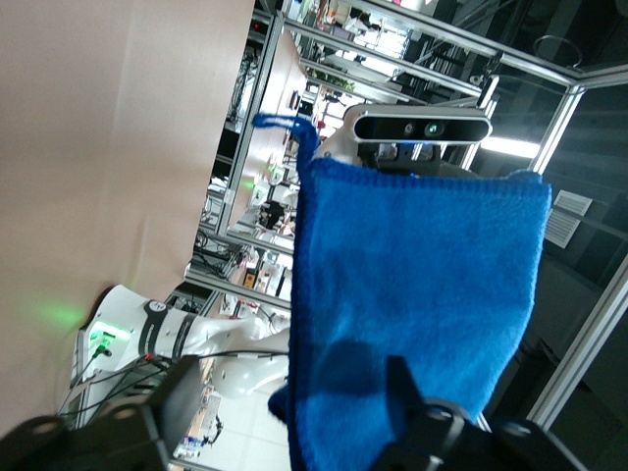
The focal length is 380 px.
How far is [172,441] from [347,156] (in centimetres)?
20.0

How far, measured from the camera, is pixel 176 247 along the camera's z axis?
4.292 ft

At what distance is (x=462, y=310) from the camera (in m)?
0.15

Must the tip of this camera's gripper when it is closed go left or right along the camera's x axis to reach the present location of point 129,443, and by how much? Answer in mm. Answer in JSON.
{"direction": "left", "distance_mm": 38}

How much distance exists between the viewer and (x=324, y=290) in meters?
0.14

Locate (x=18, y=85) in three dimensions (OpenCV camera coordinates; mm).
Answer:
(-355, -183, 448)

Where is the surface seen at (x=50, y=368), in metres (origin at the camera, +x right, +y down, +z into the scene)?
(-0.512, 0.247, 0.724)

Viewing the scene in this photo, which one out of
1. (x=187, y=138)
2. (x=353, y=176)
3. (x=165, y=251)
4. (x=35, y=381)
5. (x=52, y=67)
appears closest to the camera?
(x=353, y=176)

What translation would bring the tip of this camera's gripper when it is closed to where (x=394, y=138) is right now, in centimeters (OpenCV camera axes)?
(6.2, -12.9, 8.7)

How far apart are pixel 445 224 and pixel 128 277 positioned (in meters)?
0.98

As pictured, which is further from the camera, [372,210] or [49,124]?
[49,124]

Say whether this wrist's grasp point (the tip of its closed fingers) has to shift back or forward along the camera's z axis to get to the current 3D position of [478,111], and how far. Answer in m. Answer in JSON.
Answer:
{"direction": "forward", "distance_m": 0.104}

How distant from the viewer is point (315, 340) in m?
0.14

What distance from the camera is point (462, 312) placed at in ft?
0.50

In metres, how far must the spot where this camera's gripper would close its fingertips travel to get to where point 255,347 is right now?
0.70

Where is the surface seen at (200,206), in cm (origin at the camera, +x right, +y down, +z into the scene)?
(-44.2, -12.6, 144.5)

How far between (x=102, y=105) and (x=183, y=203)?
62.8 centimetres

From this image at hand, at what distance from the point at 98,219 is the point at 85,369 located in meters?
0.35

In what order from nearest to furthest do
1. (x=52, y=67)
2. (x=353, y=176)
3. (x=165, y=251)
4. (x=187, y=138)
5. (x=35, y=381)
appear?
(x=353, y=176), (x=52, y=67), (x=35, y=381), (x=187, y=138), (x=165, y=251)

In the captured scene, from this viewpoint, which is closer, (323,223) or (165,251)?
(323,223)

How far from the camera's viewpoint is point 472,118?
260 mm

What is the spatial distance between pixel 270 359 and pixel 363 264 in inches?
28.39

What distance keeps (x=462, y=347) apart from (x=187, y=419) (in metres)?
0.11

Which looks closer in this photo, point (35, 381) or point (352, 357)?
point (352, 357)

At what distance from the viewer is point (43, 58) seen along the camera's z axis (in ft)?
1.55

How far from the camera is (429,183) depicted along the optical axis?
149 millimetres

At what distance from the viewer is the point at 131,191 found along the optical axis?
82.9cm
